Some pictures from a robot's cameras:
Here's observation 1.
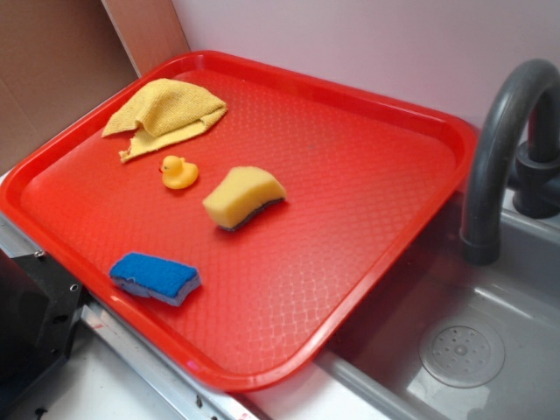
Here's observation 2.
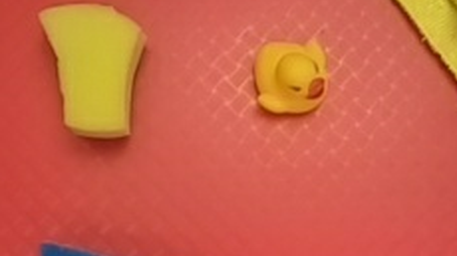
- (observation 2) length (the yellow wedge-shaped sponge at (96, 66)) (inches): 2.3
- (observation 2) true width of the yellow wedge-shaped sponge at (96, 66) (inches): 1.4
